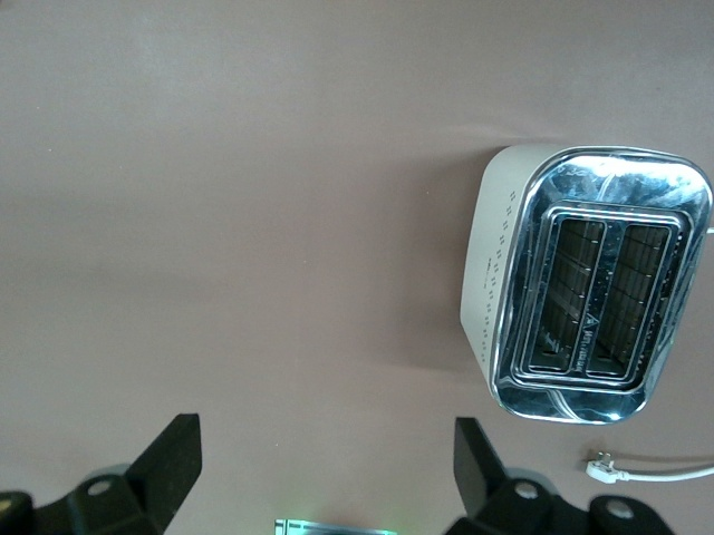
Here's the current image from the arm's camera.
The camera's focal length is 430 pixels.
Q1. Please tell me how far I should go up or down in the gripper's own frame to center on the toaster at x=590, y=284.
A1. Up: 2.4 cm

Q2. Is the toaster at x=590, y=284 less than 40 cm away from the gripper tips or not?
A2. Yes

